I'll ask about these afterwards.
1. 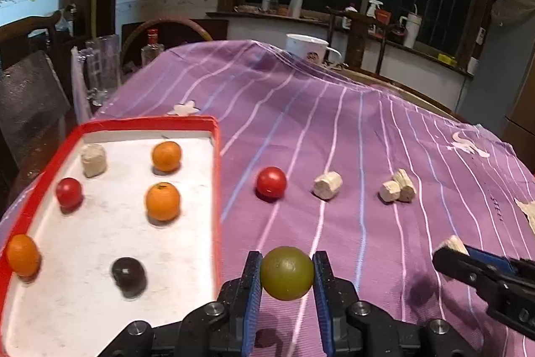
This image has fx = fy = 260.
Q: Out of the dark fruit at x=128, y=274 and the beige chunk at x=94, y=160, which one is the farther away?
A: the beige chunk
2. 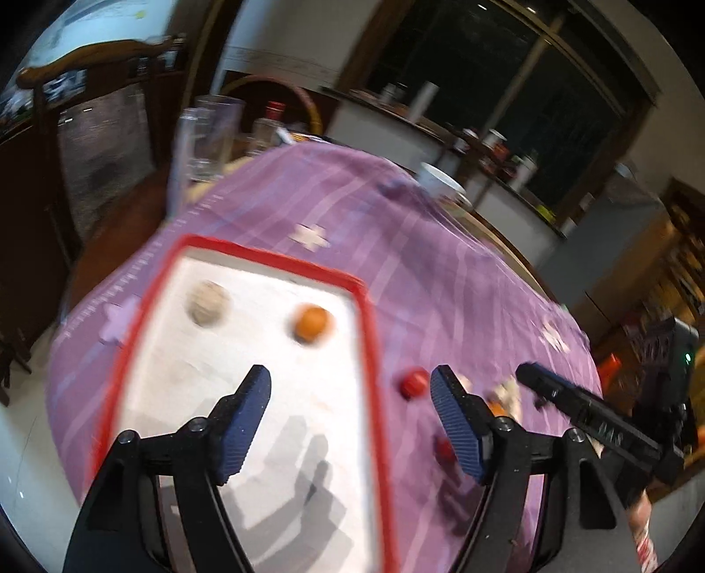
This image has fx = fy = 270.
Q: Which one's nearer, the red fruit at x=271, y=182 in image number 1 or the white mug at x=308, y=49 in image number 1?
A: the red fruit
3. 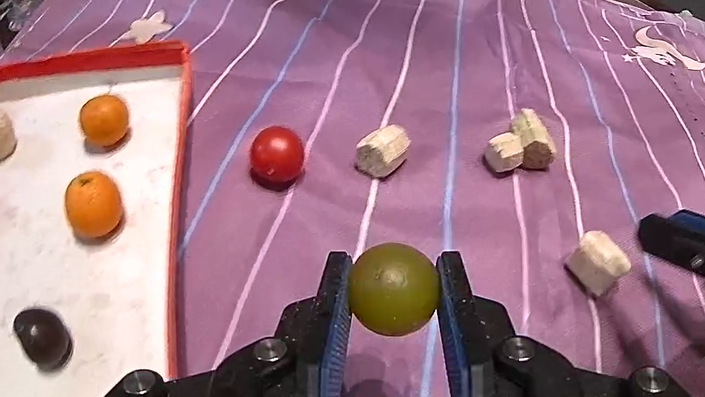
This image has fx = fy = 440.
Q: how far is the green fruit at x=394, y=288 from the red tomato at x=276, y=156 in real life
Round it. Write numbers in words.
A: fourteen centimetres
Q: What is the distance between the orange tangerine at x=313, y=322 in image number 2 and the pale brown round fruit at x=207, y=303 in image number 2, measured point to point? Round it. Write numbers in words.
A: nine centimetres
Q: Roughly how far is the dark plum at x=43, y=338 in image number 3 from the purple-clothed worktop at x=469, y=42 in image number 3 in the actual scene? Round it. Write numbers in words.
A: thirty-nine centimetres
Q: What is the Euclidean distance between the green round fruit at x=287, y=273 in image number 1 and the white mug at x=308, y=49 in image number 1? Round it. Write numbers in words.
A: fifty-six centimetres
